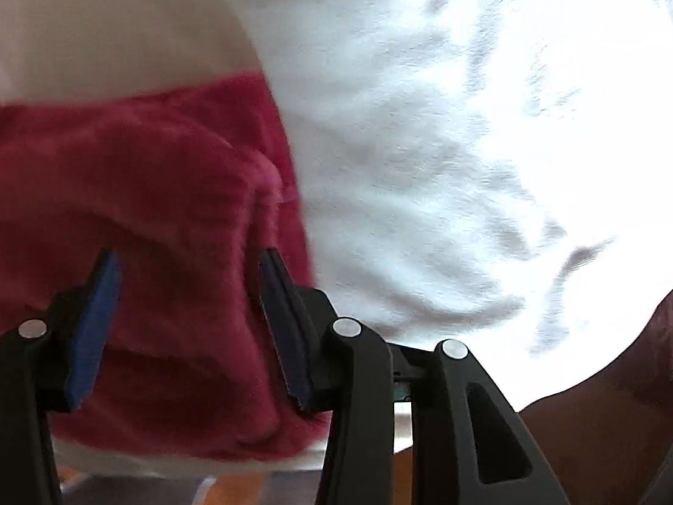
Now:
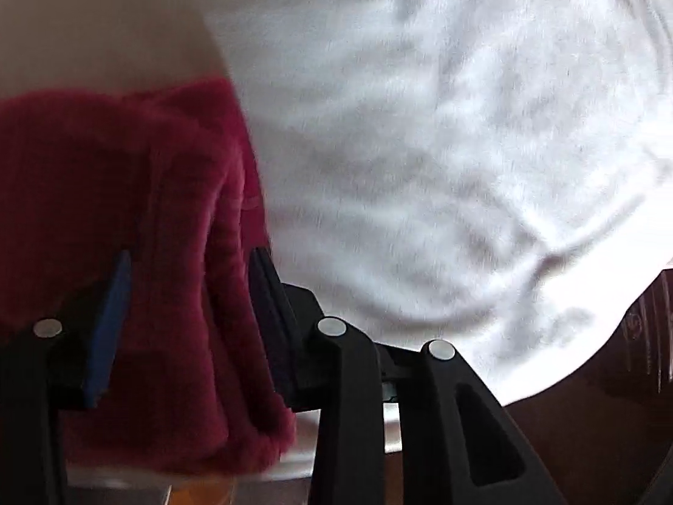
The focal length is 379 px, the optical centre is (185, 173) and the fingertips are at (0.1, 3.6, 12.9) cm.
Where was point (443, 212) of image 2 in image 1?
[474, 203]
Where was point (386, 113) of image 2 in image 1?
[417, 106]
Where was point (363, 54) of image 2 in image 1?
[394, 47]
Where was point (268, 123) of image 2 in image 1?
[302, 116]
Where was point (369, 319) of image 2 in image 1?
[401, 311]
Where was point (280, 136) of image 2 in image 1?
[314, 129]
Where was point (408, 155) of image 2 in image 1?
[439, 146]
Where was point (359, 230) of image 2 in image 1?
[392, 221]
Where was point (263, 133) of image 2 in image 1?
[298, 126]
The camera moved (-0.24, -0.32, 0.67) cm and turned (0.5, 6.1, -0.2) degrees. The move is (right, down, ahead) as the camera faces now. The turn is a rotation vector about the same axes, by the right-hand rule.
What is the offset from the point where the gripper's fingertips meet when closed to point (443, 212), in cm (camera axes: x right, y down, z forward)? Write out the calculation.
In image 1: (474, 203)
Lens distortion: too large to triangulate
Depth: about 20.5 cm
Right of the camera: about 16.9 cm
Down from the camera: about 2.5 cm
Offset = (right, down, depth) - fingertips = (16.9, 2.5, 20.5) - (0.1, 3.6, 12.9) = (16.8, -1.1, 7.6) cm
Between the fingers? no
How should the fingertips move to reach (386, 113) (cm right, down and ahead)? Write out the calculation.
In image 1: (417, 106)
Lens distortion: too large to triangulate
Depth: about 22.5 cm
Right of the camera: about 13.4 cm
Down from the camera: about -4.0 cm
Offset = (right, down, depth) - fingertips = (13.4, -4.0, 22.5) - (0.1, 3.6, 12.9) = (13.3, -7.6, 9.6) cm
Between the fingers? no
